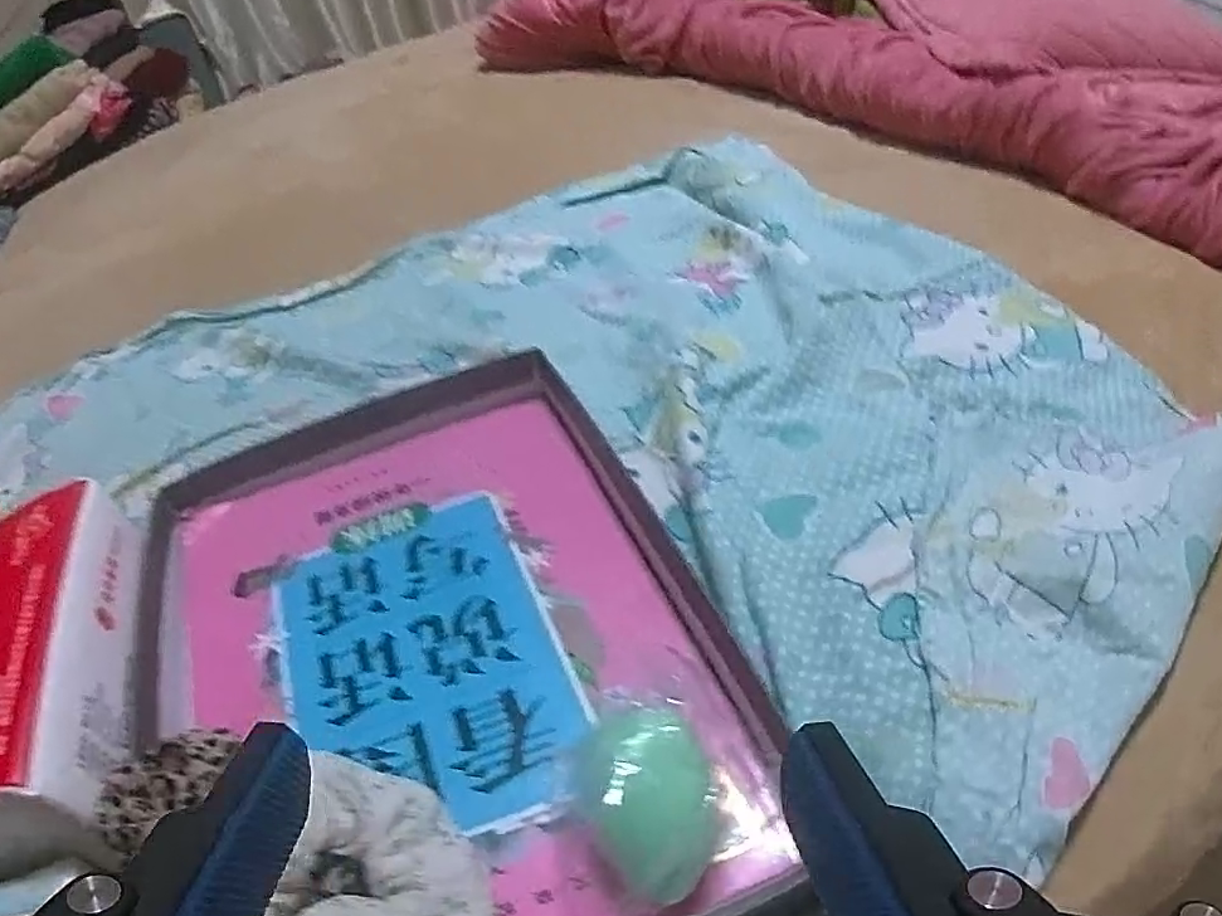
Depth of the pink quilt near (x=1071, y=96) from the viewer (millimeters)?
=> ~462 mm
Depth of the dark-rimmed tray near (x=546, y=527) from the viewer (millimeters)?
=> ~352 mm
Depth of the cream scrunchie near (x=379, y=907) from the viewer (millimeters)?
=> ~211 mm
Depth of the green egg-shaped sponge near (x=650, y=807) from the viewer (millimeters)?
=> ~212 mm
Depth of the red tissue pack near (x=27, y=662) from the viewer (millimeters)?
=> ~242 mm
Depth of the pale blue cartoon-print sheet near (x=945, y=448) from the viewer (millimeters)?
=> ~328 mm
